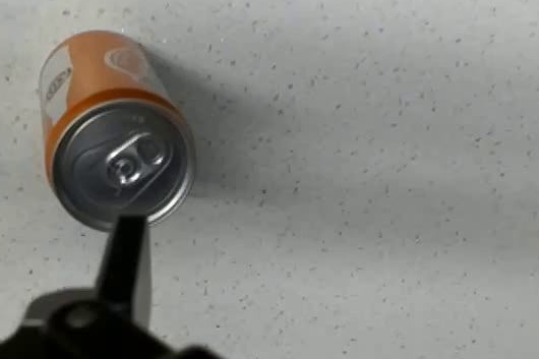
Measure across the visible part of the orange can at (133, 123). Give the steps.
Physical size ≈ 5.1 cm
Edges: (45, 142), (181, 114)
Apparent size = sqrt((181 - 45)^2 + (142 - 114)^2) = 139 px
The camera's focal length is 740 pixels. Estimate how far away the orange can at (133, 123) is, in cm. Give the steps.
Depth = focal length * physical size / apparent size = 740 * 5.1 / 139 = 27.2 cm
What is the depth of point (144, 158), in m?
0.276
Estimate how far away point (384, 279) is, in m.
0.457
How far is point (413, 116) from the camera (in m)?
0.415
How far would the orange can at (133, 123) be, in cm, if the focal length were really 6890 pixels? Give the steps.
Depth = focal length * physical size / apparent size = 6890 * 5.1 / 139 = 252.8 cm
